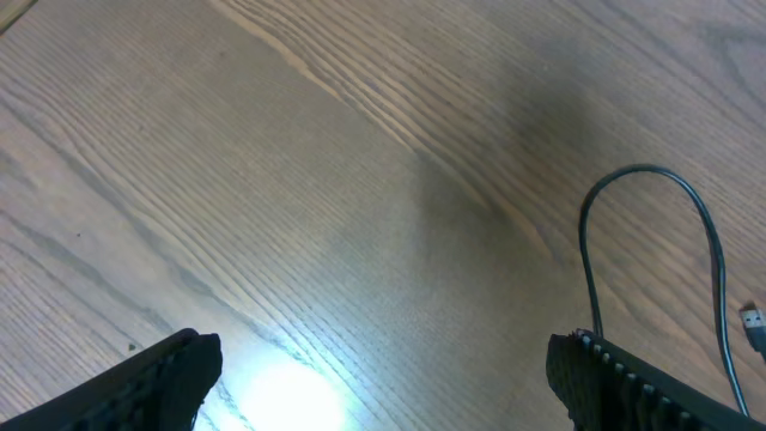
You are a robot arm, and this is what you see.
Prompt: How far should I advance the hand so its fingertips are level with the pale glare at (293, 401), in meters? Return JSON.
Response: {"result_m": 0.13}

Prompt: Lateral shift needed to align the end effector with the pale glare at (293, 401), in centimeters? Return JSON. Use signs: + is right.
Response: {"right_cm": -7}

